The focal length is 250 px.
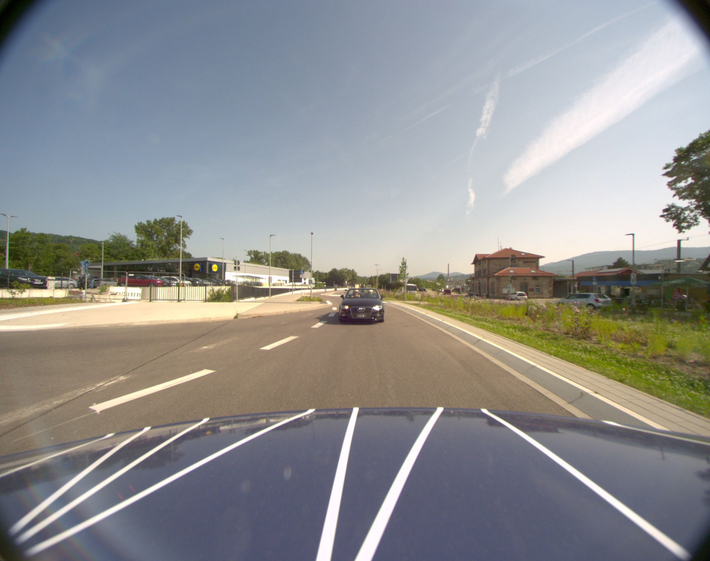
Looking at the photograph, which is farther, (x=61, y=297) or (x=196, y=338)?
(x=61, y=297)

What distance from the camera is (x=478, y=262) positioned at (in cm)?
6131

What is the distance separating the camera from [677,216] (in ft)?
80.3

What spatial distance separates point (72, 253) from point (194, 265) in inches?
1916

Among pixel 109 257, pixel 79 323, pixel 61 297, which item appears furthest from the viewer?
pixel 109 257

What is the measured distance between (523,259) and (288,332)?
57557 millimetres

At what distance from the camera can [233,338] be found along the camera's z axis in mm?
7866

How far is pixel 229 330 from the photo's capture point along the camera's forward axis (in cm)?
907

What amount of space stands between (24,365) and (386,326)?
929 centimetres

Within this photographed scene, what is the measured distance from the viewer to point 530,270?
47.7 meters

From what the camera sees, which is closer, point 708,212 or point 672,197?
point 708,212

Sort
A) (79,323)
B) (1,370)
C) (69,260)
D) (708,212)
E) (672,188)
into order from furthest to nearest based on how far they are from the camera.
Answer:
(69,260)
(672,188)
(708,212)
(79,323)
(1,370)

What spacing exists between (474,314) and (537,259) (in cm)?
4996

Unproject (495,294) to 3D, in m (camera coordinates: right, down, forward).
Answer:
(27.65, 2.15, 49.71)

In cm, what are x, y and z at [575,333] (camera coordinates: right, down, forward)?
(600, 138, 683)

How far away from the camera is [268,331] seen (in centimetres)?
888

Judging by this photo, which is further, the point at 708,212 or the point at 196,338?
the point at 708,212

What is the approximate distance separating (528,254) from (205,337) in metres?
60.9

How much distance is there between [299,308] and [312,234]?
33.6ft

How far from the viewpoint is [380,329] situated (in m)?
9.03

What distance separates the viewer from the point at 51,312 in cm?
1169

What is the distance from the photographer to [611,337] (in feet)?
22.2

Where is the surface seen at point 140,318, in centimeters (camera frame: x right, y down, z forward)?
(-928, 150, 1073)
